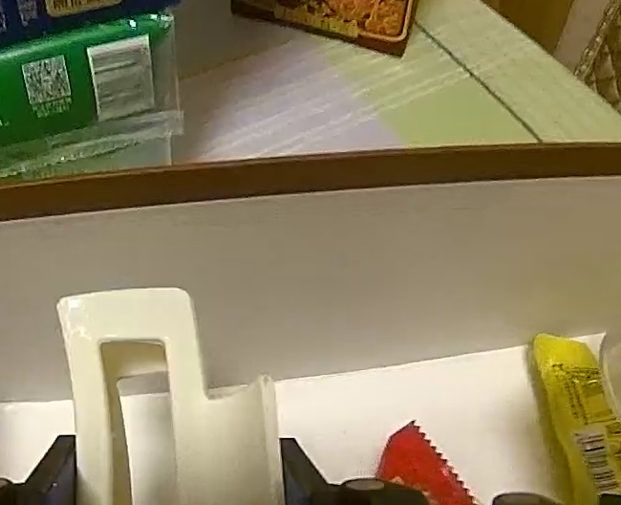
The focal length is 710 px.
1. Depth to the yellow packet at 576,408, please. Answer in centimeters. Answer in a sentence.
Relative to the camera, the yellow packet at 576,408 sits at a depth of 27.3 centimeters.
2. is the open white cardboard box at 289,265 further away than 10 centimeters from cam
yes
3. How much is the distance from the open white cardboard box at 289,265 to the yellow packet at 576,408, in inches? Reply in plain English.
Straight-line distance, the open white cardboard box at 289,265 to the yellow packet at 576,408: 5.6 inches.
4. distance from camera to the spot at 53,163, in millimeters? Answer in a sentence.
The range from the camera to the spot at 53,163 is 261 millimeters.
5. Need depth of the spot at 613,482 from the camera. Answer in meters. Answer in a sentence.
From the lens, the spot at 613,482 is about 0.259 meters away.
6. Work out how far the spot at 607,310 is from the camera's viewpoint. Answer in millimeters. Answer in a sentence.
The spot at 607,310 sits 283 millimeters from the camera.
